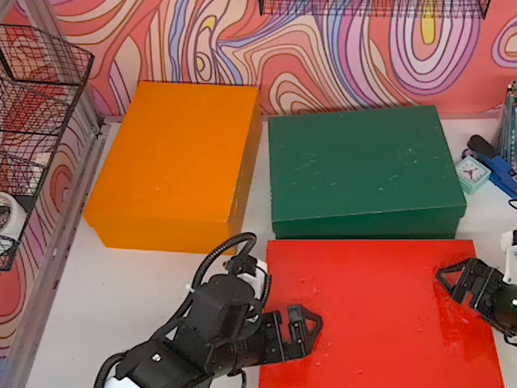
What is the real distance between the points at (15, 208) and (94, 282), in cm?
29.3
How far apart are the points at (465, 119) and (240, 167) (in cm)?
52.1
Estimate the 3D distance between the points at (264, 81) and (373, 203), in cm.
42.1
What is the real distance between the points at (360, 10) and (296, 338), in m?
0.66
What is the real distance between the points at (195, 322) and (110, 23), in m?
0.71
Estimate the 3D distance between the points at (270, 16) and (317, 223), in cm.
43.6
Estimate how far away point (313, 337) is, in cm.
73.5
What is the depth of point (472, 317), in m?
0.80
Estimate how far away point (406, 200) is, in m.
0.95
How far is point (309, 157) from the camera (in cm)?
100.1
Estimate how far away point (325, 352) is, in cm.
76.8
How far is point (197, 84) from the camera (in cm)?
120.2
